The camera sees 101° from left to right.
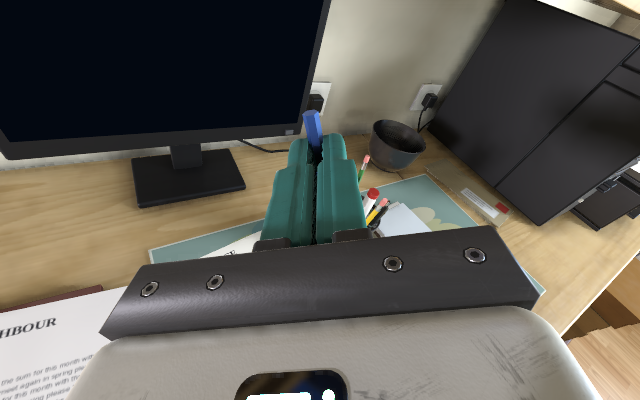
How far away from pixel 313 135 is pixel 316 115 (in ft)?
0.033

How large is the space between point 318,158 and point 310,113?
0.079 feet

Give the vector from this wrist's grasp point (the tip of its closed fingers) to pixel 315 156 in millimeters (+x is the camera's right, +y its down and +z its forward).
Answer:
(-3, 0, -9)

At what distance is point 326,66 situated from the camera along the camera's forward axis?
0.573 m

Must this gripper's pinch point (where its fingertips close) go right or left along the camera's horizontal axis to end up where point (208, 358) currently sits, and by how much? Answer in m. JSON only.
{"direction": "left", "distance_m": 0.022}

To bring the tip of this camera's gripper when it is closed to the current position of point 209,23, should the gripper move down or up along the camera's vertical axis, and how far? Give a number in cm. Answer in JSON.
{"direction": "up", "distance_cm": 19.4}

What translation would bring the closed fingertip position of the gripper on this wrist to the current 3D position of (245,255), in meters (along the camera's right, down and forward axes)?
(-0.020, 0.039, -0.081)

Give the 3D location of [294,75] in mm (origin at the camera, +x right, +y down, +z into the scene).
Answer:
(-42, -204, 436)

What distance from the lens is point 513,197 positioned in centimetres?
71.6

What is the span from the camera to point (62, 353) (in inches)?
11.25

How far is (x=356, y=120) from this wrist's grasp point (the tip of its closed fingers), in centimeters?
63.3

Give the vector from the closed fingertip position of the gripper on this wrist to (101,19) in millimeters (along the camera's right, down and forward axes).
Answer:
(-232, -167, 131)

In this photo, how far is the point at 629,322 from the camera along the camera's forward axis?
72.5 cm

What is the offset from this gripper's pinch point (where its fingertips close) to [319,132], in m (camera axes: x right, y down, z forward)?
(0.000, -0.011, -0.016)

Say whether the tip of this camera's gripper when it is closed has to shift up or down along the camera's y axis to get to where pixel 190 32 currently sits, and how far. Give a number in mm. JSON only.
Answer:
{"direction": "up", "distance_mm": 182}

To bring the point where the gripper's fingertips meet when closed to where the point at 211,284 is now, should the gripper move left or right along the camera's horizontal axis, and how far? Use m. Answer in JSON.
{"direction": "left", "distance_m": 0.027}

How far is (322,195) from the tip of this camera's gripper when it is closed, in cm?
5.4

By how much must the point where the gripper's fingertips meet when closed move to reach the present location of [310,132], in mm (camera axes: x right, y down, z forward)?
(-5, -10, -18)

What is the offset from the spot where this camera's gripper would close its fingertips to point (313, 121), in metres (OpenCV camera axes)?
(-0.003, -0.015, -0.021)
